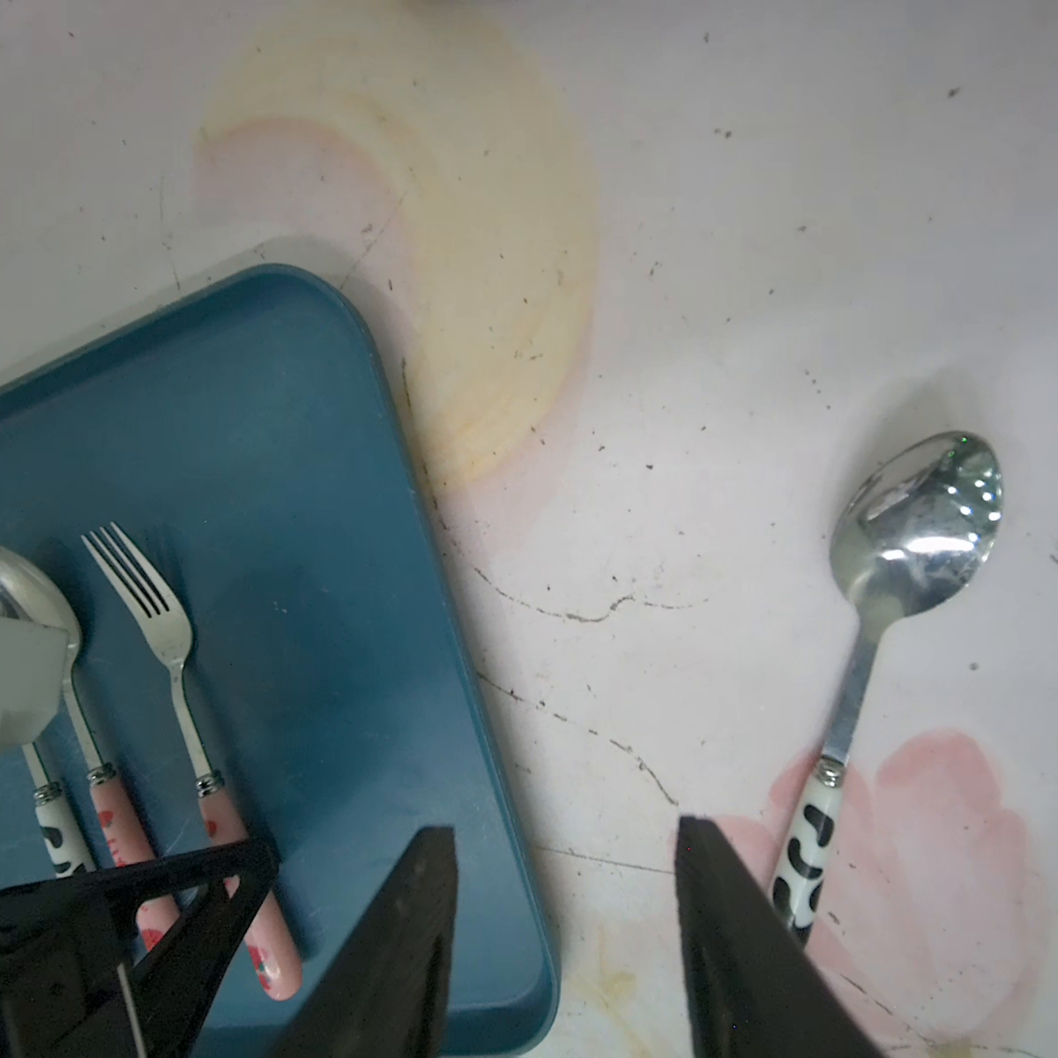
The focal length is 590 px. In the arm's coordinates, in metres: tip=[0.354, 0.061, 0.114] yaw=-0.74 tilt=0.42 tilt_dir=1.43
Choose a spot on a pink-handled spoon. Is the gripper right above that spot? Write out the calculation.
Pink-handled spoon: at (19, 581)
Going straight down, the gripper lands at: (637, 652)
Offset right in the image ≈ -0.235 m
Offset up in the image ≈ 0.011 m
Image right, in the arm's axes = (cos(yaw), sin(yaw)) = (cos(-0.74), sin(-0.74)) = (0.738, -0.674)
Image up, in the arm's axes = (-sin(yaw), cos(yaw)) = (0.674, 0.738)
Move = offset right · image right + offset up · image up = -0.235 · (0.738, -0.674) + 0.011 · (0.674, 0.738) = (-0.166, 0.167) m
Target = tip + move = (0.354, 0.061) + (-0.166, 0.167) = (0.188, 0.228) m
Distance to move = √((-0.166)² + 0.167²) = 0.235 m
Lined up (within 0.02 m)? 0.235 ≥ 0.02, so no
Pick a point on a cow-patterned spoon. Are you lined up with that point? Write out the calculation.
Cow-patterned spoon: at (912, 523)
Going straight down, the gripper lands at: (637, 652)
Offset right in the image ≈ 0.071 m
Offset up in the image ≈ 0.043 m
Image right, in the arm's axes = (cos(yaw), sin(yaw)) = (cos(-0.74), sin(-0.74)) = (0.738, -0.674)
Image up, in the arm's axes = (-sin(yaw), cos(yaw)) = (0.674, 0.738)
Move = offset right · image right + offset up · image up = 0.071 · (0.738, -0.674) + 0.043 · (0.674, 0.738) = (0.081, -0.016) m
Target = tip + move = (0.354, 0.061) + (0.081, -0.016) = (0.435, 0.045) m
Distance to move = √(0.081² + (-0.016)²) = 0.083 m
Lined up (within 0.02 m)? 0.083 ≥ 0.02, so no
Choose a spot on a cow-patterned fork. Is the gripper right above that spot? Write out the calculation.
Cow-patterned fork: at (54, 830)
Going straight down, the gripper lands at: (637, 652)
Offset right in the image ≈ -0.243 m
Offset up in the image ≈ -0.092 m
Image right, in the arm's axes = (cos(yaw), sin(yaw)) = (cos(-0.74), sin(-0.74)) = (0.738, -0.674)
Image up, in the arm's axes = (-sin(yaw), cos(yaw)) = (0.674, 0.738)
Move = offset right · image right + offset up · image up = -0.243 · (0.738, -0.674) + (-0.092) · (0.674, 0.738) = (-0.241, 0.096) m
Target = tip + move = (0.354, 0.061) + (-0.241, 0.096) = (0.113, 0.157) m
Distance to move = √((-0.241)² + 0.096²) = 0.259 m
Lined up (within 0.02 m)? 0.259 ≥ 0.02, so no
